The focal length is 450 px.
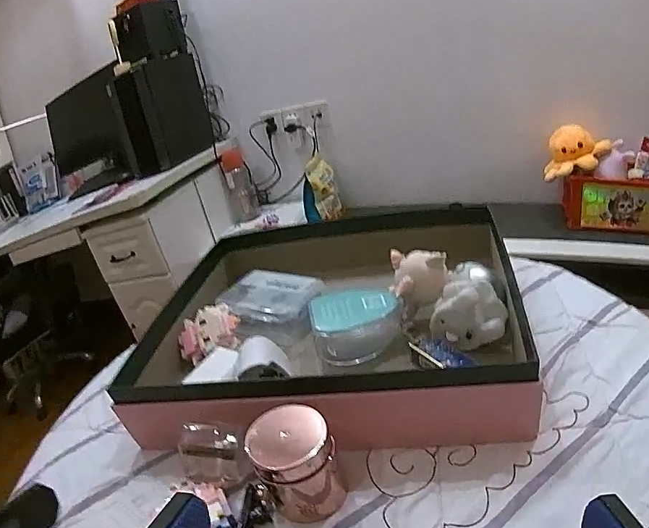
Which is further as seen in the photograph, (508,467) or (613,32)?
(613,32)

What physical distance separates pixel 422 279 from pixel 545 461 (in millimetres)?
151

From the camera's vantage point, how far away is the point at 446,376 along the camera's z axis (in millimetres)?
215

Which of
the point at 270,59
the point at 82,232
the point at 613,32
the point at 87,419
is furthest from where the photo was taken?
the point at 270,59

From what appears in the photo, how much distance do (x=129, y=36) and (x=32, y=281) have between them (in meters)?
1.12

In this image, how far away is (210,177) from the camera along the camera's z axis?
4.770ft

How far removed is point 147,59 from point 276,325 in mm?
1250

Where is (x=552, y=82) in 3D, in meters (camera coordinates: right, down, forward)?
(0.637, -0.584, 1.139)

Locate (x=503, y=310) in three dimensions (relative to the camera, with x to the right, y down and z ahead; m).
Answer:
(0.121, 0.029, 0.285)

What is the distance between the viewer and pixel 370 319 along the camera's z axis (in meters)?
0.30

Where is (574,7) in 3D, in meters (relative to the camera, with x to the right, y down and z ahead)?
(0.658, -0.806, 1.004)

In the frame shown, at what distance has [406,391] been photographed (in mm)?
222

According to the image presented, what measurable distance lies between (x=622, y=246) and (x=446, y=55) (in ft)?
2.46

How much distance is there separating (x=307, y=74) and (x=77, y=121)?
3.104ft

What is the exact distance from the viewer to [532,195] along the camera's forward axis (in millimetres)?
1318

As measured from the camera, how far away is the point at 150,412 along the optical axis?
27.1cm

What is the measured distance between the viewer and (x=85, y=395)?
37.7cm

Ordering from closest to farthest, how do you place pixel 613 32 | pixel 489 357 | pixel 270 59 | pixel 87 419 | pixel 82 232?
pixel 489 357 < pixel 87 419 < pixel 613 32 < pixel 82 232 < pixel 270 59

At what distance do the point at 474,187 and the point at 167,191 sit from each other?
949 mm

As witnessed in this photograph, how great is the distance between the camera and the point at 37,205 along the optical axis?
2013 millimetres

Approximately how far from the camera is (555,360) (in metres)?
0.27

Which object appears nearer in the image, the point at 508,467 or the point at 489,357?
the point at 508,467
